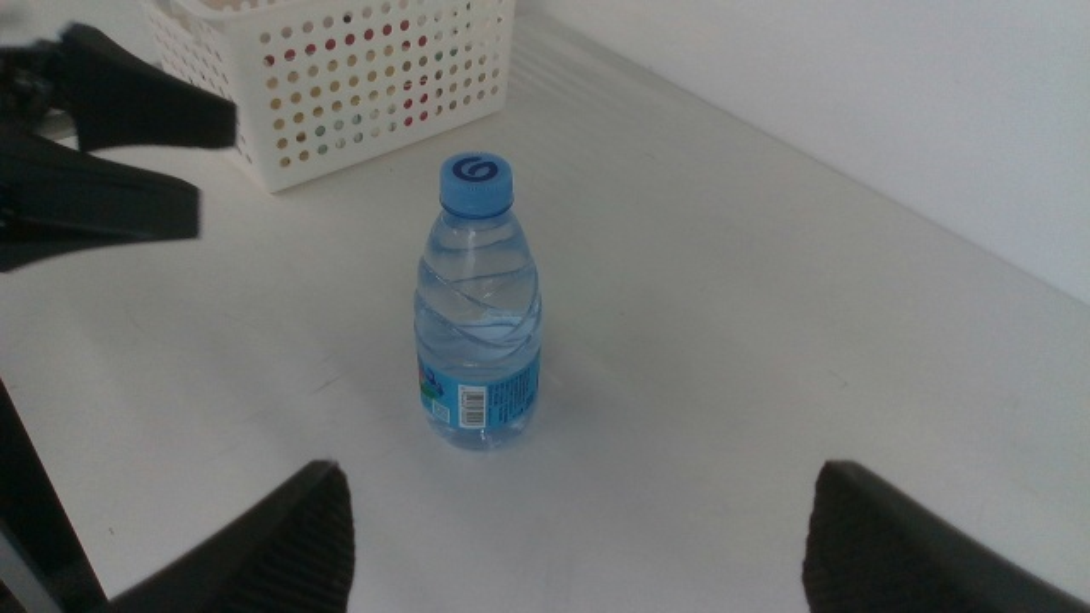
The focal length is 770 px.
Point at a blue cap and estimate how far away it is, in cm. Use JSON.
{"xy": [474, 176], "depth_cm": 32.6}
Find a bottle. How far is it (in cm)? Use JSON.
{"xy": [479, 298], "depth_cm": 34.7}
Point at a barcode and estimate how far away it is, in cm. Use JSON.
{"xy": [470, 394], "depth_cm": 37.9}
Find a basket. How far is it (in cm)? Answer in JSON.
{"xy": [349, 75], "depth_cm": 55.9}
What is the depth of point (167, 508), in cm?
38.1
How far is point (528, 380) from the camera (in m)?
0.40
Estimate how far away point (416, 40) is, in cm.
58.4
